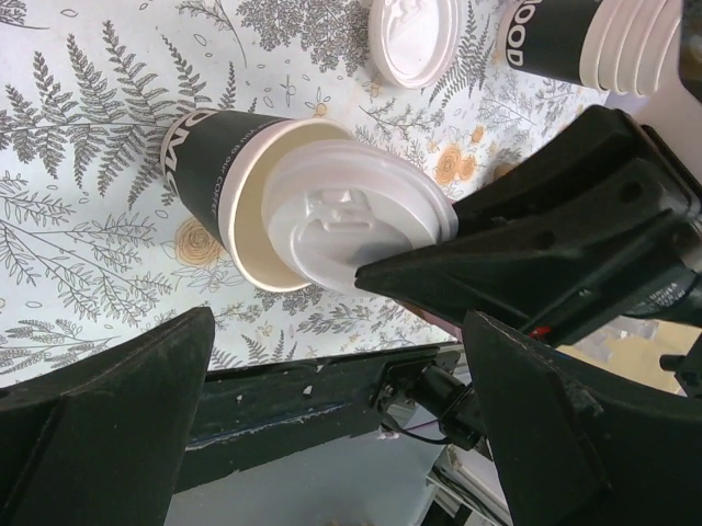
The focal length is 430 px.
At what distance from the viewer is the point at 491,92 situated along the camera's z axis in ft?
1.55

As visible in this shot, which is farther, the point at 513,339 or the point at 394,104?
the point at 394,104

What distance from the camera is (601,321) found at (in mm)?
183

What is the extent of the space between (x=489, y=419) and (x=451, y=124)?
384mm

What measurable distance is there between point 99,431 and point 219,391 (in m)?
0.33

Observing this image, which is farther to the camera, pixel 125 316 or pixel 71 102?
pixel 125 316

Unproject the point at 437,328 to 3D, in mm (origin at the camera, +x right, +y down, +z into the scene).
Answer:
(137, 88, 621)

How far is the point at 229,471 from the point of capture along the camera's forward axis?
43.4cm

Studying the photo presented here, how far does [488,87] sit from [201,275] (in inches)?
14.34

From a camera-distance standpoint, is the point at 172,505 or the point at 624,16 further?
the point at 172,505

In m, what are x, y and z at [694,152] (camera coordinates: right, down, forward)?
(0.131, -0.042, 0.158)

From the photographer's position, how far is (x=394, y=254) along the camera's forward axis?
0.642 feet

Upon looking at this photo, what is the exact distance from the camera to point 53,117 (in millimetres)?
220

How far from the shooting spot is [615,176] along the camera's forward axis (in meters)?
0.16

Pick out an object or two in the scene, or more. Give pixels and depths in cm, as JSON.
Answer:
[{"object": "round white lid", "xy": [352, 219], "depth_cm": 18.3}]

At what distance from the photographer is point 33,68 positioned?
0.679 feet

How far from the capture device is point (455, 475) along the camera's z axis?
2.883 ft

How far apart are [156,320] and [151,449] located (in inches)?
8.87
